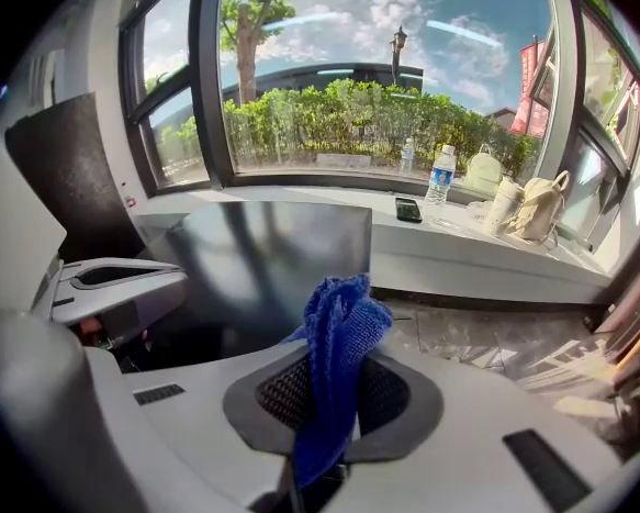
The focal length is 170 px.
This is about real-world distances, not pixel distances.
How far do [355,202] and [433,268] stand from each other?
1.172 ft

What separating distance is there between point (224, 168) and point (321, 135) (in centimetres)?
54.0

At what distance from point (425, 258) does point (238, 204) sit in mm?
551

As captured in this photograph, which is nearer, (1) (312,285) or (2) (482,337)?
(1) (312,285)

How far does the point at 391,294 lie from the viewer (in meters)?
0.649

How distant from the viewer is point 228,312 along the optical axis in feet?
0.492

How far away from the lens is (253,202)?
0.356 meters

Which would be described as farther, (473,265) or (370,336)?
(473,265)

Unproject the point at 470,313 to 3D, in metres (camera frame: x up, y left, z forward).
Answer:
(-0.273, -0.702, 0.579)

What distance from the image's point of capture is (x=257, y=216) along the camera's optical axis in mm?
301

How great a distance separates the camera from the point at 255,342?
0.130m

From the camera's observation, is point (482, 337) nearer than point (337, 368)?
No

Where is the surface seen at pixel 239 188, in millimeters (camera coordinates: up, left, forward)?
(347, 416, 788)

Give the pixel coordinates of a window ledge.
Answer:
(474, 243)

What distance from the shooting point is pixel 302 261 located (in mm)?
199

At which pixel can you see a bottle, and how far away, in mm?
(441,173), 359 mm

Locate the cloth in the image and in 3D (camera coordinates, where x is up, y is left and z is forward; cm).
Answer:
(337, 337), at (-3.9, -0.8, 7.5)

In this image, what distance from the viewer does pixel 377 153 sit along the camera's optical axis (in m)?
0.642

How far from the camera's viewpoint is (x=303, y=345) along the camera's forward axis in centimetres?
8.2

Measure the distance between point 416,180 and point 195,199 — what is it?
3.538 ft
